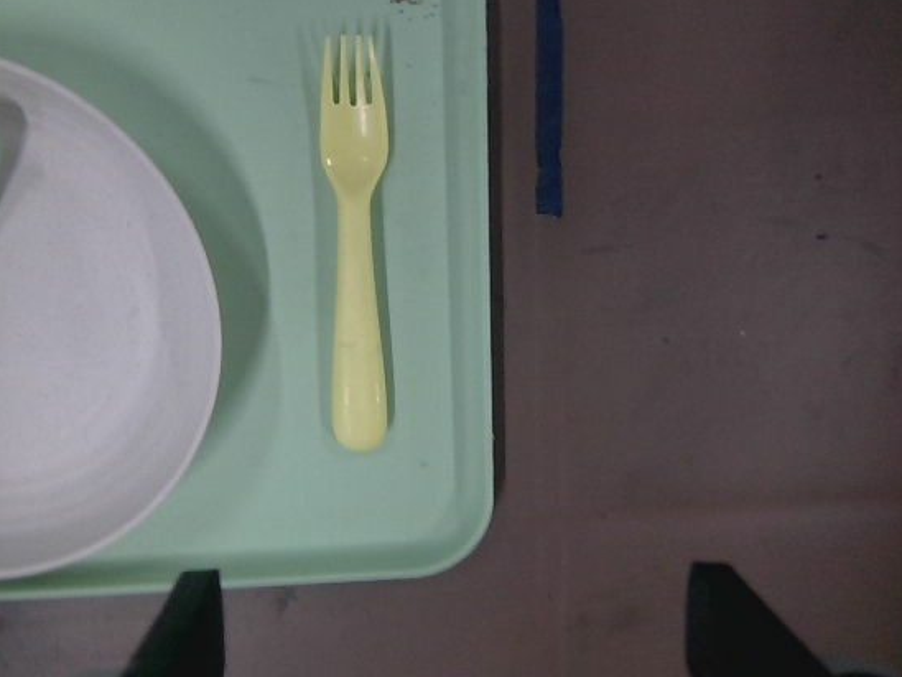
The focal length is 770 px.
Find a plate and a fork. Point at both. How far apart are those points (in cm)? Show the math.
Plate: at (84, 364), depth ≈ 30.7 cm
Fork: at (354, 139), depth ≈ 28.7 cm
Difference in the image plane ≈ 13.9 cm
Depth difference = 30.7 - 28.7 = 2.0 cm
Total distance = sqrt(difference in the image plane^2 + depth difference^2) = sqrt(13.9^2 + 2.0^2) = 14.0 cm
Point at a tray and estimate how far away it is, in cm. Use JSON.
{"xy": [186, 20], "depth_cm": 28.2}
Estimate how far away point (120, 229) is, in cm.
29.2
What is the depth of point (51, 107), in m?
0.273
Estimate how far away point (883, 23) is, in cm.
28.9
